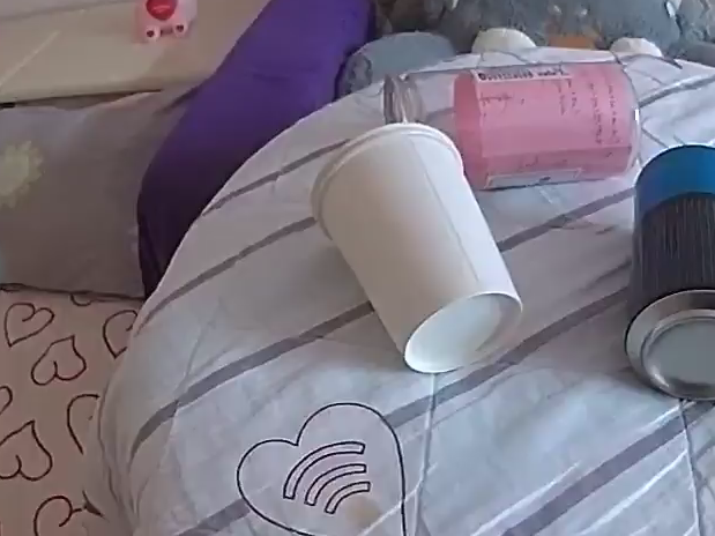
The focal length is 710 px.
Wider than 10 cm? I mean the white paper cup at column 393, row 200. Nope.
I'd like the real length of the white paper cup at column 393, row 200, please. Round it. 4 in.
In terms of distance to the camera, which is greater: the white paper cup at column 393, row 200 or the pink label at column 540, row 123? The pink label.
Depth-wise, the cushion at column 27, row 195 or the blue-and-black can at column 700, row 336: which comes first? The blue-and-black can.
